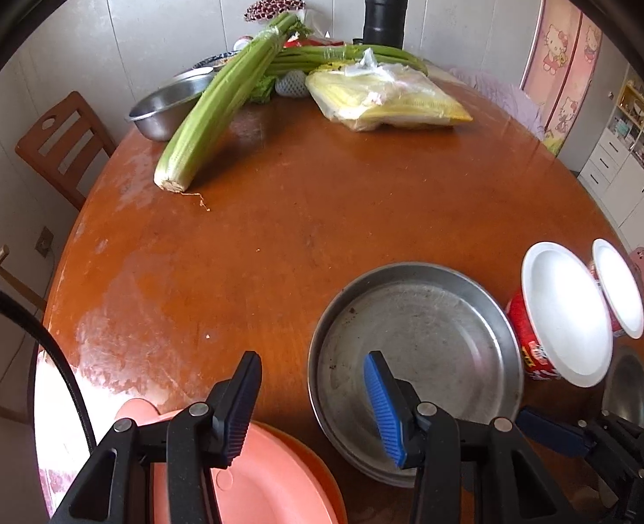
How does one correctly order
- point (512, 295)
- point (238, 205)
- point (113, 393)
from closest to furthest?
point (113, 393)
point (512, 295)
point (238, 205)

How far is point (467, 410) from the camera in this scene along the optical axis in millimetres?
132

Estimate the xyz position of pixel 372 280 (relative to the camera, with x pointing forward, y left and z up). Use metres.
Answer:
(0.168, -0.032, -0.012)

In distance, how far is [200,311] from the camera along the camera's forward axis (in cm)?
17.4

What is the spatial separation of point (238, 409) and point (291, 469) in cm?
4.7

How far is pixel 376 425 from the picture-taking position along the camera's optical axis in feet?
0.427

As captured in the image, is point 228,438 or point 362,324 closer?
point 228,438

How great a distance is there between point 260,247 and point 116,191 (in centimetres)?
24.2

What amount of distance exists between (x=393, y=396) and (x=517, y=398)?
4.19 inches

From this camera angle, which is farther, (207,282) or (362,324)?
(207,282)

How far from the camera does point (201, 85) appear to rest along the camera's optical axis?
1.092 feet

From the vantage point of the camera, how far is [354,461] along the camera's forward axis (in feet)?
0.344

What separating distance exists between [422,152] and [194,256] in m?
0.276

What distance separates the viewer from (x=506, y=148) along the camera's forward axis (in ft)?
1.089

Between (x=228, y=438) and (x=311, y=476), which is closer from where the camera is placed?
(x=228, y=438)

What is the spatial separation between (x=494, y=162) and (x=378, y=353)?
13.37 inches

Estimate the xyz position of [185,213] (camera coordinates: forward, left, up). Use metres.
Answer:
(0.230, 0.130, 0.049)

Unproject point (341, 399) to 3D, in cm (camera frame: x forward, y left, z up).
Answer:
(13.8, -1.1, -7.8)

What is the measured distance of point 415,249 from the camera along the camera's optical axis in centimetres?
20.5

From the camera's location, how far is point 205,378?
0.146m

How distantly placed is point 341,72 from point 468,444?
1.368ft

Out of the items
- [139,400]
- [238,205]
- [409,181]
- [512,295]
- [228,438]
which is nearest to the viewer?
[228,438]

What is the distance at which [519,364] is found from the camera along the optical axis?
0.413 ft
